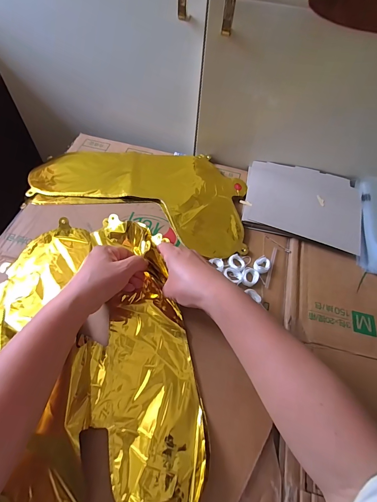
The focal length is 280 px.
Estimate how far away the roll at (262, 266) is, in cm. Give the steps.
Edge pixels: (262, 256), (262, 274)
Actual size ~ 2.8 cm
Apparent size = 274 - 256 = 18 px
Distance = focal length * actual size / apparent size = 280 * 2.8 / 18 = 43.6 cm
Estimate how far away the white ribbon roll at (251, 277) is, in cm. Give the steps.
Edge pixels: (249, 267), (249, 287)
Actual size ~ 3.1 cm
Apparent size = 287 - 267 = 20 px
Distance = focal length * actual size / apparent size = 280 * 3.1 / 20 = 43.4 cm
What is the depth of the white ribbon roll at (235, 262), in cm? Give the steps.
Edge pixels: (229, 257), (243, 268)
Actual size ~ 2.8 cm
Apparent size = sqrt((243 - 229)**2 + (268 - 257)**2) = 18 px
Distance = focal length * actual size / apparent size = 280 * 2.8 / 18 = 43.6 cm
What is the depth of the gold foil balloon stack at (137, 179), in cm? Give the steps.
Edge pixels: (27, 176), (245, 244)
Actual size ~ 42.6 cm
Apparent size = sqrt((245 - 27)**2 + (244 - 176)**2) = 228 px
Distance = focal length * actual size / apparent size = 280 * 42.6 / 228 = 52.3 cm
